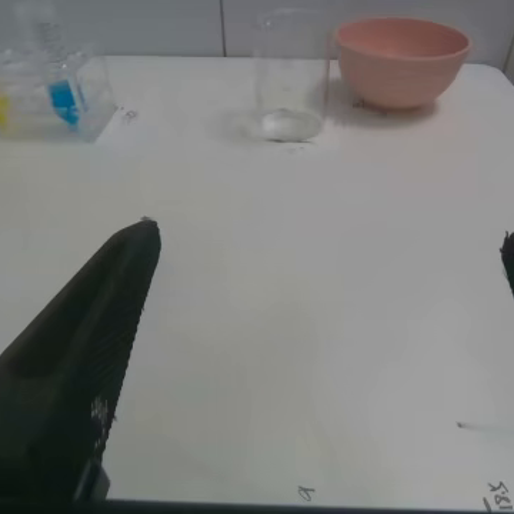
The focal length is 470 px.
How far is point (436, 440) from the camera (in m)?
0.240
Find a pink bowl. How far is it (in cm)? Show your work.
Position in the image: (383, 59)
Opposite edges: (340, 62), (461, 62)
Apparent size = 461 - 340 = 121 px
True size ≈ 12.4 cm
Depth = focal length × true size / apparent size = 470 × 12.4 / 121 = 48.2 cm
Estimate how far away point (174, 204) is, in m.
0.393
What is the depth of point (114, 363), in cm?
9.2
